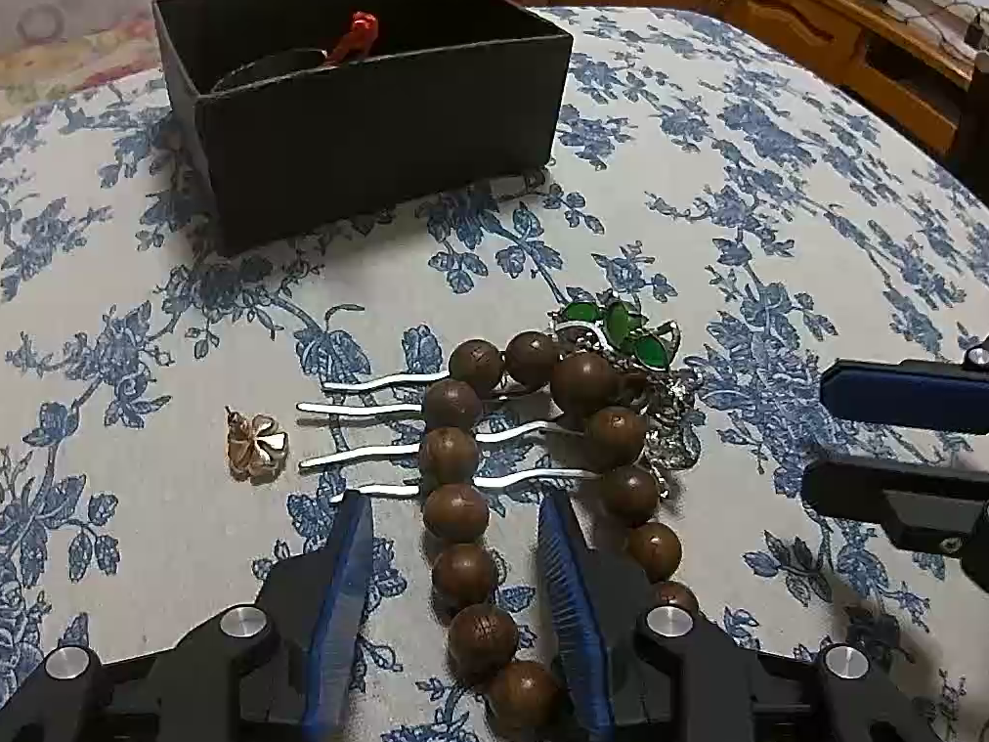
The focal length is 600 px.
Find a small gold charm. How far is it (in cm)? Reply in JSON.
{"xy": [254, 441], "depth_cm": 13.6}
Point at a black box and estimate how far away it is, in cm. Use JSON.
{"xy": [455, 97], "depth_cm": 18.1}
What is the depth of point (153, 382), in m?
0.149
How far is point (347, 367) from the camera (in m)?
0.158
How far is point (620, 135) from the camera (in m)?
0.253
